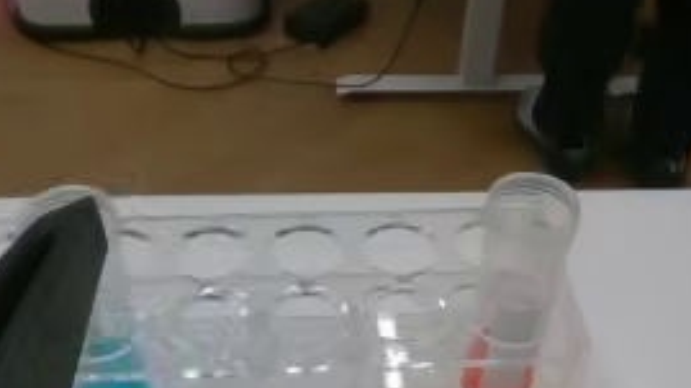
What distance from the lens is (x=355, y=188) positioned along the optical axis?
158.1cm

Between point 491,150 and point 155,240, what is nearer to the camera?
point 155,240

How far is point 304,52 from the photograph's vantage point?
1.954m

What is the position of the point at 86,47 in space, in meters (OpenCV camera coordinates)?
(-0.597, -0.334, 1.955)

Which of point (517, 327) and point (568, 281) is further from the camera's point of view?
point (568, 281)

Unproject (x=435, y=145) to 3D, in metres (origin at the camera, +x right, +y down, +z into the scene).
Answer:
(0.182, -0.096, 1.688)

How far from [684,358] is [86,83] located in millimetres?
1668

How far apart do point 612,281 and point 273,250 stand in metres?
0.179

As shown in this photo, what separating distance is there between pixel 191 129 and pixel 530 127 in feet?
2.241

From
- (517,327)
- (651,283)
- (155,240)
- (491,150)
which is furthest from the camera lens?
(491,150)

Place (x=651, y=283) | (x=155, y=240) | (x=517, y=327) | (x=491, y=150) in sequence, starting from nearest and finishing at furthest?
(x=517, y=327)
(x=155, y=240)
(x=651, y=283)
(x=491, y=150)

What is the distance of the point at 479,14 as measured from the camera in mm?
1695

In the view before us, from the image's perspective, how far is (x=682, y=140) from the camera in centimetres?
151.0

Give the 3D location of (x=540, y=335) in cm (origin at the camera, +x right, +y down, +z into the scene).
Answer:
(6.9, 5.0, 29.0)

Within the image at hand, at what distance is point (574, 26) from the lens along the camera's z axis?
1.404 meters

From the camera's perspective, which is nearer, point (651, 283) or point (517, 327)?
point (517, 327)

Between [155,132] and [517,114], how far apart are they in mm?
740

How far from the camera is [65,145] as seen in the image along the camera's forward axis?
5.470 feet

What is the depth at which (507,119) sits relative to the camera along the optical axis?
1.765 m

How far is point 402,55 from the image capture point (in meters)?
1.954

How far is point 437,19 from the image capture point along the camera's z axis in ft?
6.849

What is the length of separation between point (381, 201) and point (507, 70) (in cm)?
154.7

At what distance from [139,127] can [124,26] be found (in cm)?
33.4
